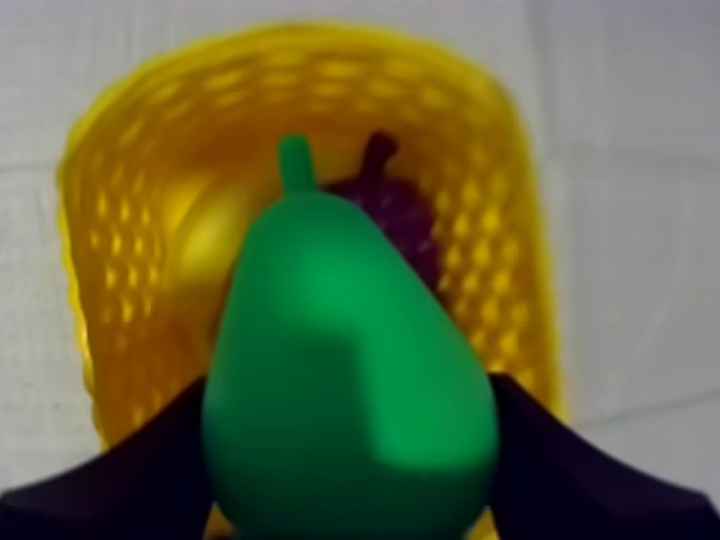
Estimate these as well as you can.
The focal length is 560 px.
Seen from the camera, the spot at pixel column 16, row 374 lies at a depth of 26.0 centimetres.
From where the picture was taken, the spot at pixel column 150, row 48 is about 27.4 centimetres away.
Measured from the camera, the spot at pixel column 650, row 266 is 33.0 centimetres away.
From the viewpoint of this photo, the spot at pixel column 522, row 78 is 31.3 centimetres away.
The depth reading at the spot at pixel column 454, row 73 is 21.1 centimetres.
